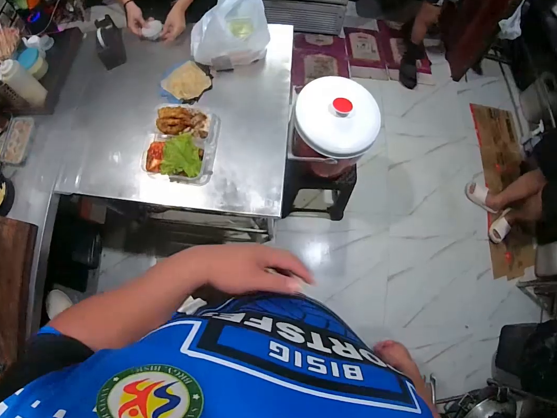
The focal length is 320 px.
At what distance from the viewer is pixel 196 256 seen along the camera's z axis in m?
0.434

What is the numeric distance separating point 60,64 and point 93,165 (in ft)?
1.600

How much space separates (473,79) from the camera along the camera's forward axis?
6.036ft

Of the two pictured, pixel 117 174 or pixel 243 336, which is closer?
pixel 243 336

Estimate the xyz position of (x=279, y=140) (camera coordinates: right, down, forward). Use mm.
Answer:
(6, -189, 878)

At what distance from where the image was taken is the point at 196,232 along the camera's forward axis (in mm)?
1628

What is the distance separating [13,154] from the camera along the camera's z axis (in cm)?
81.8

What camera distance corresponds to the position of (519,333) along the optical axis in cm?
151.0

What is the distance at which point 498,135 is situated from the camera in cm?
179.9

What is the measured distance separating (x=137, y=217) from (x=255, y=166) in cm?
88.3

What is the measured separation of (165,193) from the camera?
32.82 inches

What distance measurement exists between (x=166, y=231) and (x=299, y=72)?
1214 mm

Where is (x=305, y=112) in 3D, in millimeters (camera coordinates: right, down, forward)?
(81, -274, 894)

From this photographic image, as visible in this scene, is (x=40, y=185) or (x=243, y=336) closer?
(x=243, y=336)

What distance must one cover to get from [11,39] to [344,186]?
55.56 inches

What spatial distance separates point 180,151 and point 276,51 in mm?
457

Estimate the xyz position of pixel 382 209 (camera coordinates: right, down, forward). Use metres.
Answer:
(0.568, 0.009, 1.688)

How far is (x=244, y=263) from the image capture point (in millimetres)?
440

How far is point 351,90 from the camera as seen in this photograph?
91.7cm

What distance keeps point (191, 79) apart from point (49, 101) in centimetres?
51.8
